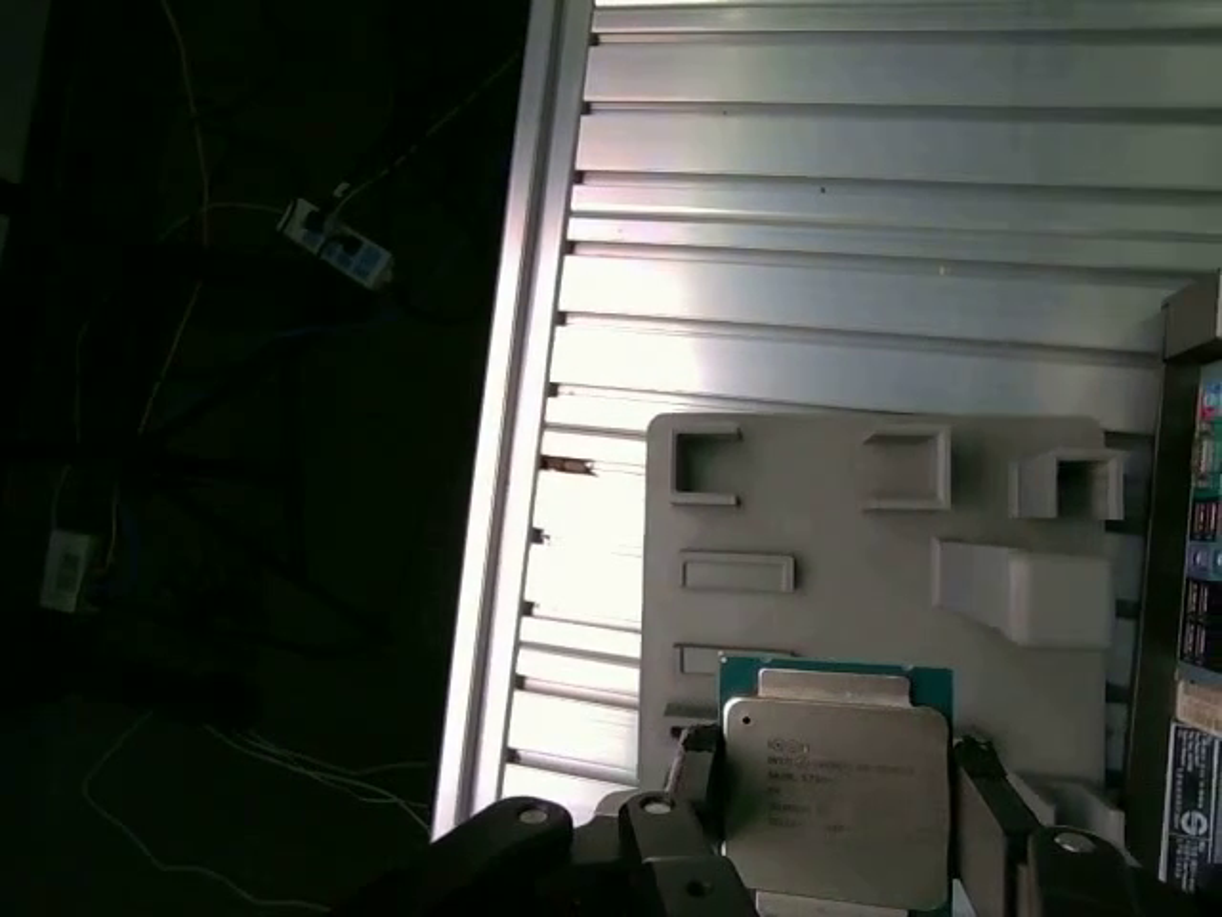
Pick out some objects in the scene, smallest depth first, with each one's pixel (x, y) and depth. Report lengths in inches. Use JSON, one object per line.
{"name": "gray plastic tray", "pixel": [972, 547], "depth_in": 11.5}
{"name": "white power strip", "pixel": [335, 243], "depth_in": 49.0}
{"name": "white power strip", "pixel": [69, 554], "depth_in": 51.9}

